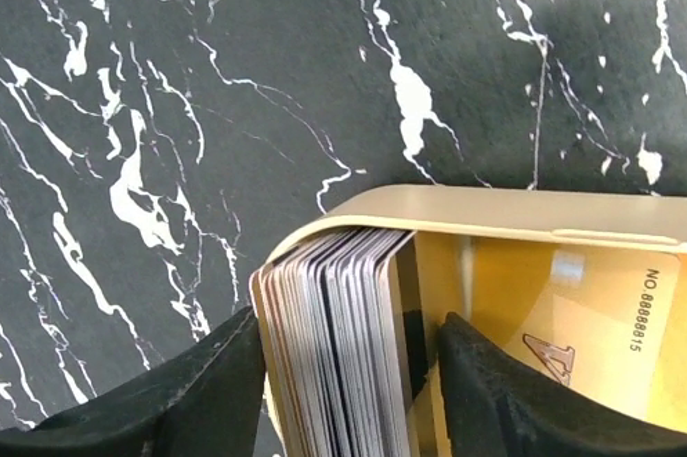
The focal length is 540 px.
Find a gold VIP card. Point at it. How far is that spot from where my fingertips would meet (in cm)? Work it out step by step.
Where the fingertips would meet: at (350, 322), depth ≈ 14.9 cm
Gold VIP card: at (575, 311), depth ≈ 15.6 cm
Ahead = object depth - fingertip depth = 15.6 - 14.9 = 0.7 cm
Right of the fingertips ≈ 6.5 cm
Down from the fingertips ≈ -0.2 cm
Straight-line distance = sqrt(ahead^2 + right^2 + down^2) = sqrt(0.7^2 + 6.5^2 + (-0.2)^2) = 6.5 cm
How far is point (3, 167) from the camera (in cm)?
24.9
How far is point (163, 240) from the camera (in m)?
0.226
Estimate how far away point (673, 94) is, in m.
0.137
